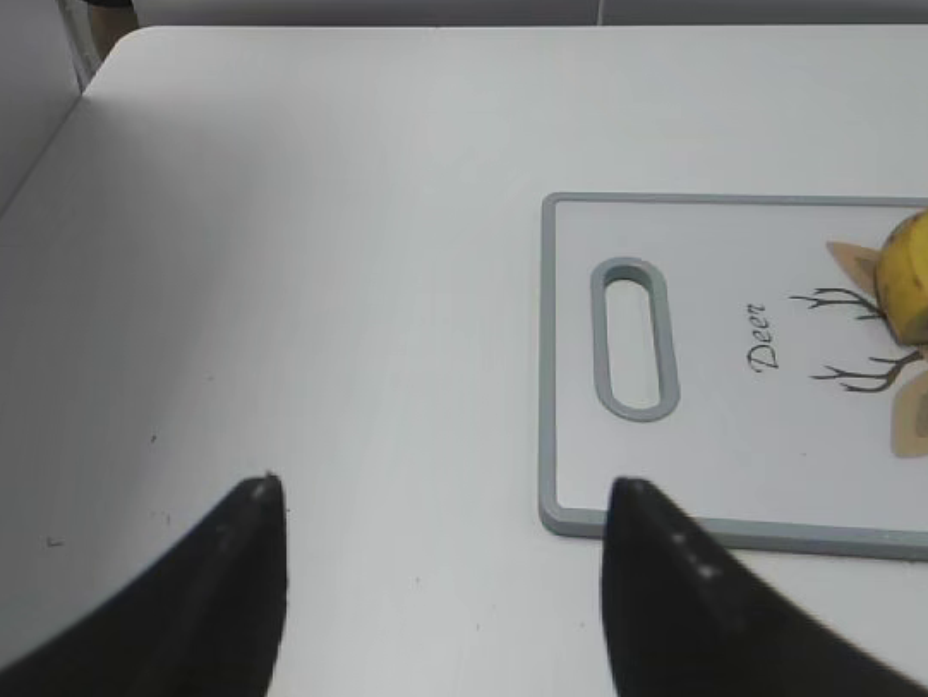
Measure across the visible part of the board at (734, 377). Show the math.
Physical span ≈ 17.9 cm
Edge pixels: (541, 374), (913, 380)
Apparent span = √((913 − 541)² + (380 − 374)²) = 372 px
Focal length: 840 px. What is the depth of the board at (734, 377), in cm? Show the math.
Depth = focal length × physical span / apparent span = 840 × 17.9 / 372 = 40.4 cm
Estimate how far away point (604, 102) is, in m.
0.596
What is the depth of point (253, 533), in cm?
10.1
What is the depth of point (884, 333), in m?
0.435
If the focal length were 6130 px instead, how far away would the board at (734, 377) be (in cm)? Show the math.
Depth = focal length × physical span / apparent span = 6130 × 17.9 / 372 = 295.0 cm
